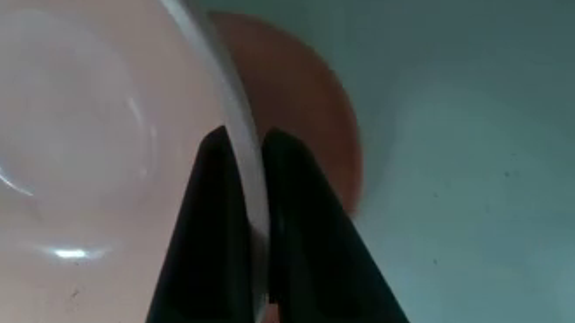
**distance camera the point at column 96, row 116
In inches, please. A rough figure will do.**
6 inches

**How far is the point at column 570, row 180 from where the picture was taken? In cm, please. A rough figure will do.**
19 centimetres

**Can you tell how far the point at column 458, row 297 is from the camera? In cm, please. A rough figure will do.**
18 centimetres

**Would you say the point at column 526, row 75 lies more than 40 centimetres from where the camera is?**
No

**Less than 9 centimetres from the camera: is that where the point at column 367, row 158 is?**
No

